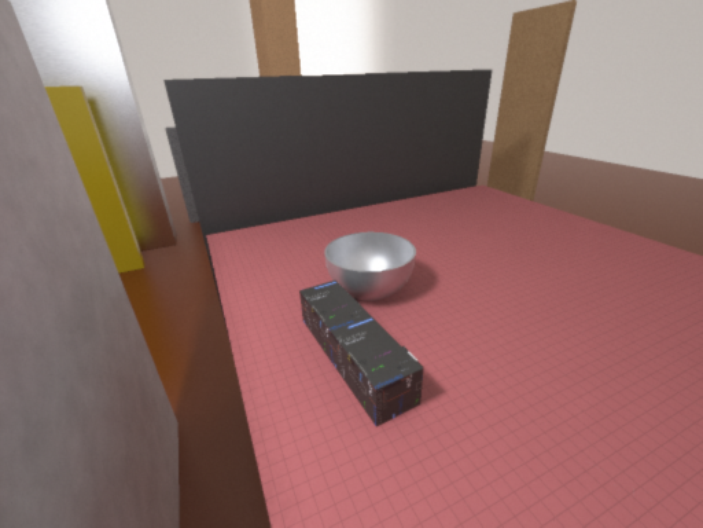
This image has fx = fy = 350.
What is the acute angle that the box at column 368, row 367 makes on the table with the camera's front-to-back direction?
Approx. 27 degrees
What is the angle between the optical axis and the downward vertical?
Approx. 62 degrees
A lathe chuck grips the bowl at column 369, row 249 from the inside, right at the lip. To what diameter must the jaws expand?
Approx. 16.1 cm
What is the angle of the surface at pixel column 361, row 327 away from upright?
Approx. 90 degrees
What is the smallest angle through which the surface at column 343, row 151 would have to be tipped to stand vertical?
Approx. 0 degrees
